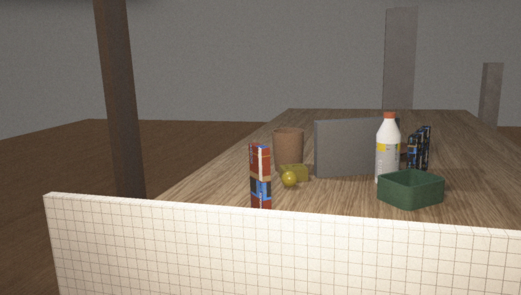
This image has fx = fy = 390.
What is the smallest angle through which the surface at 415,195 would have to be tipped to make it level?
90 degrees.
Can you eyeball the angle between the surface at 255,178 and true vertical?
0 degrees.
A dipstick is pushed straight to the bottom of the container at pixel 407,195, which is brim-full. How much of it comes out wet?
47 millimetres.
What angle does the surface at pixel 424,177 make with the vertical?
0 degrees.
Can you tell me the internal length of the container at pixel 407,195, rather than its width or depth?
110 millimetres.
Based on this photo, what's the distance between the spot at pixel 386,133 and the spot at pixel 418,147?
88 millimetres.
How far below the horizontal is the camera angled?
14 degrees.
